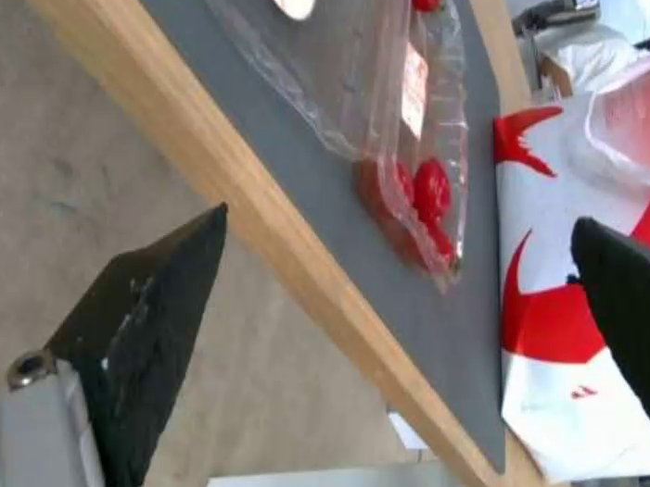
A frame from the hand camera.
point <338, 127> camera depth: 0.229 metres
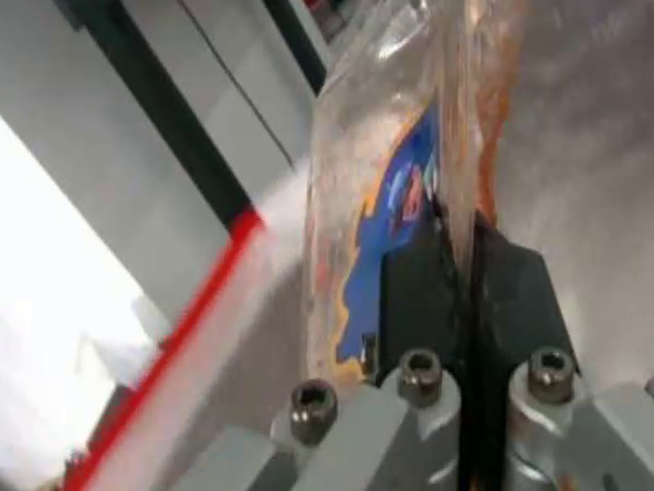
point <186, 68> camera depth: 1.033 metres
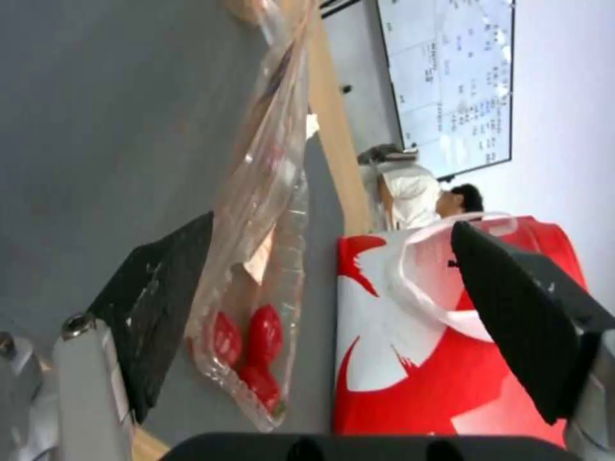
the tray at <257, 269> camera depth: 0.257 metres
